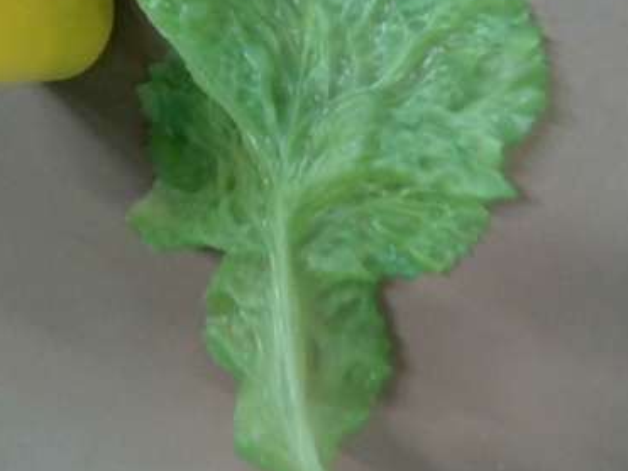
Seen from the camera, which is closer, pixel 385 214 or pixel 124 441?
pixel 385 214

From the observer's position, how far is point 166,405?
9.51 inches

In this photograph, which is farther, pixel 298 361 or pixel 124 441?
pixel 124 441

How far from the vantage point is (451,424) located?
205mm

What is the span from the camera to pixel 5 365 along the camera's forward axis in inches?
10.34

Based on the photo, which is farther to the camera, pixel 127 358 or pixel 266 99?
pixel 127 358

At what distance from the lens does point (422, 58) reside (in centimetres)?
17.4

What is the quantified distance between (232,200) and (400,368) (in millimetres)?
75

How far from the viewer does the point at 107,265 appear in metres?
0.234

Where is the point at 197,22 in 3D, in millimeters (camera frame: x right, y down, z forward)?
(-30, -55, 176)

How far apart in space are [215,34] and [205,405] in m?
0.128

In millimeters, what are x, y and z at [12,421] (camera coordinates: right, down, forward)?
(-120, 75, 270)

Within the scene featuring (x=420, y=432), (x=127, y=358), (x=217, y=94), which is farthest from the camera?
(x=127, y=358)

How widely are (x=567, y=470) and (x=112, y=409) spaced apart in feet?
0.541

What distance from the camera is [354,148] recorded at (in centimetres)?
16.9

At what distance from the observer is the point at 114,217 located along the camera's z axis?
229 millimetres

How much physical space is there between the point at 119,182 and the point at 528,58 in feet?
0.445

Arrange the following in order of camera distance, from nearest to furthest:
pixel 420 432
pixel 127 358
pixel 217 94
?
pixel 217 94, pixel 420 432, pixel 127 358

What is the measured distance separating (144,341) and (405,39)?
138 mm

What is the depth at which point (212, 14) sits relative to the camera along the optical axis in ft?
0.580

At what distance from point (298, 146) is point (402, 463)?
11.2 cm

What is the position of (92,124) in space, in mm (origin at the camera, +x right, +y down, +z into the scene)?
(-72, -36, 223)

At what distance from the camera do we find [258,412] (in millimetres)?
191
